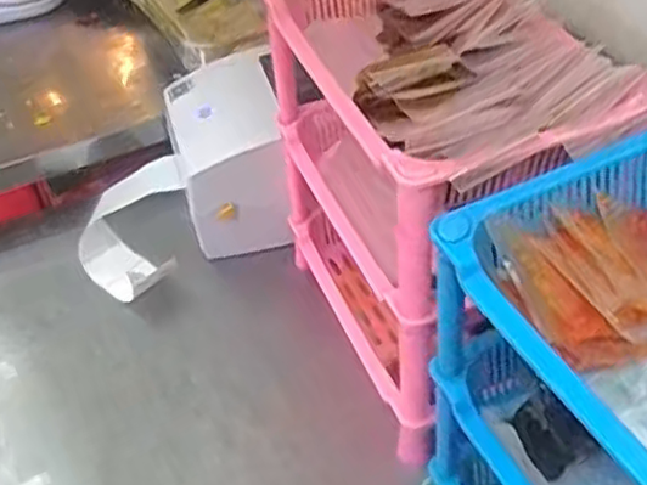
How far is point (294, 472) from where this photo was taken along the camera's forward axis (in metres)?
0.779

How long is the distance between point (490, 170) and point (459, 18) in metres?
0.193

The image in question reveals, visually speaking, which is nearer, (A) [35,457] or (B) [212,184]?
(A) [35,457]

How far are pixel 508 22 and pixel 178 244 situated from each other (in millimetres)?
525

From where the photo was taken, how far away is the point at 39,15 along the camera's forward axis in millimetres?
1283

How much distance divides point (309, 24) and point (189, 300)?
0.344m

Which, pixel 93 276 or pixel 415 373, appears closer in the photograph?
pixel 415 373

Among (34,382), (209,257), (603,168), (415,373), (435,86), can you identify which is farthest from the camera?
(209,257)

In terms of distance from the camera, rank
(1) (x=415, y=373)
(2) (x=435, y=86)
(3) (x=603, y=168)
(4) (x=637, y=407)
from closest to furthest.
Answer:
1. (4) (x=637, y=407)
2. (3) (x=603, y=168)
3. (2) (x=435, y=86)
4. (1) (x=415, y=373)

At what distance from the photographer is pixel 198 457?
781 millimetres

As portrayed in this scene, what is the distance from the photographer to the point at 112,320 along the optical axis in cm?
89.6

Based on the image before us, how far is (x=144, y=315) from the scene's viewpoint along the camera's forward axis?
3.003ft

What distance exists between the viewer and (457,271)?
0.477m

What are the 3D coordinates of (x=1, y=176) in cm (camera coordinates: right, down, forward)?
(-39.1, -8.0, 97.4)

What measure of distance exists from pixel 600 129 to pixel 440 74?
129mm

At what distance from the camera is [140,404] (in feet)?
2.592

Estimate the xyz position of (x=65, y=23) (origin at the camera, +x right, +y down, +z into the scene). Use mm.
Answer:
(-404, -343, 1260)

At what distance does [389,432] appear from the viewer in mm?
786

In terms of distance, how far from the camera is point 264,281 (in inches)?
37.14

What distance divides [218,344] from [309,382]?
11.5 cm

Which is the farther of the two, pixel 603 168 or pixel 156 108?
pixel 156 108

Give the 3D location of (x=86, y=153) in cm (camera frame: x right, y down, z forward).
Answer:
(-29.7, -11.1, 101.5)

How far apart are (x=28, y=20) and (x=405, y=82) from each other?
0.847 metres
